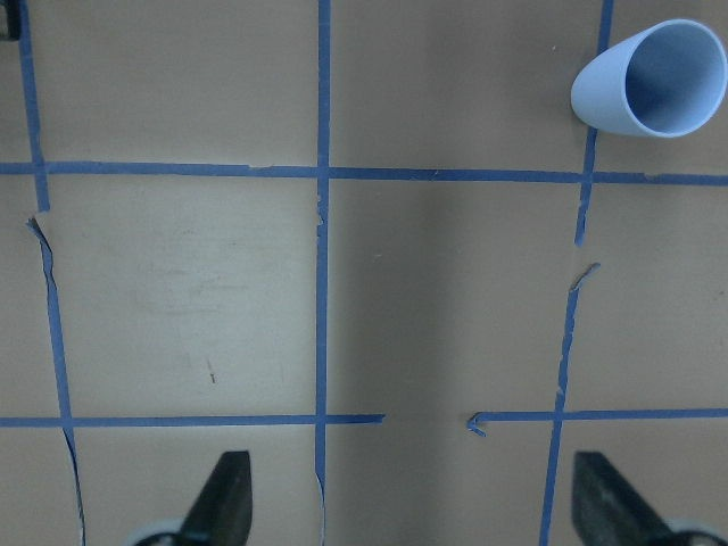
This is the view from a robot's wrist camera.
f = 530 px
Determine whether the surface at 112,182 is located at a distance greater than 90 centimetres from the camera. (Y/N)
N
Determine whether the surface at 612,24 is located at a distance greater than 80 centimetres from the camera. (Y/N)
N
Determine whether the surface at 452,488 is located at a distance greater than 80 centimetres from the camera. (Y/N)
N
Determine whether the surface at 514,35 is located at a distance greater than 90 centimetres from the camera. (Y/N)
N
